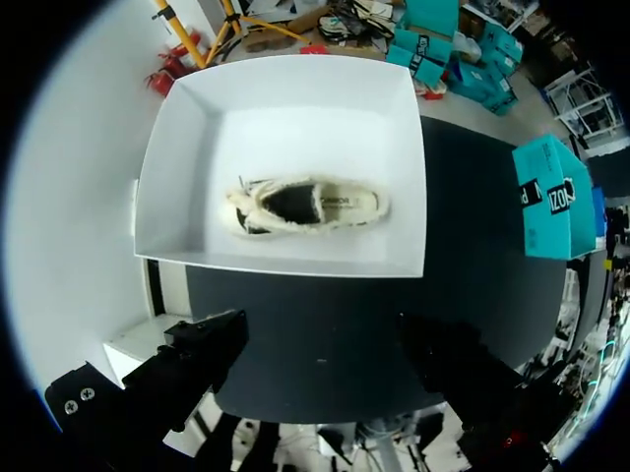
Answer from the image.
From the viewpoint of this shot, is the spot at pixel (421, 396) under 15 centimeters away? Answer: No
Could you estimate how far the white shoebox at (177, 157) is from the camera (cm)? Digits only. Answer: 28.0
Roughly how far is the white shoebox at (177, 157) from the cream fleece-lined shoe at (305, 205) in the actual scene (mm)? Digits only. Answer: 251
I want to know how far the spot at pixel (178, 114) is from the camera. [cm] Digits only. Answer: 24.6
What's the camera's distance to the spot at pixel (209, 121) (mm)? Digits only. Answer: 337
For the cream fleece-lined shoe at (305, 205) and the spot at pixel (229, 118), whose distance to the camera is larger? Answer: spot at pixel (229, 118)
